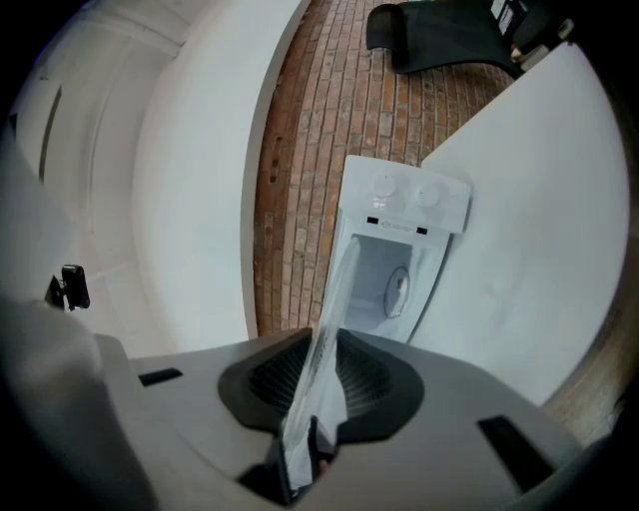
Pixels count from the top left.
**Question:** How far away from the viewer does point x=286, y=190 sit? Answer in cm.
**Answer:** 65.7 centimetres

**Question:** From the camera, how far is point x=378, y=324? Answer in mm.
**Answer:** 469 millimetres

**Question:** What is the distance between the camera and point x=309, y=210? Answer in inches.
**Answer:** 25.8 inches

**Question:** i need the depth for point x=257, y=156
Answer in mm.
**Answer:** 585 millimetres

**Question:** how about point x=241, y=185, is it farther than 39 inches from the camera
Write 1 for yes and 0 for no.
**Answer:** 0

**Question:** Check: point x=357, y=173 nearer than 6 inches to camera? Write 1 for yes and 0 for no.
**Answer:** 0

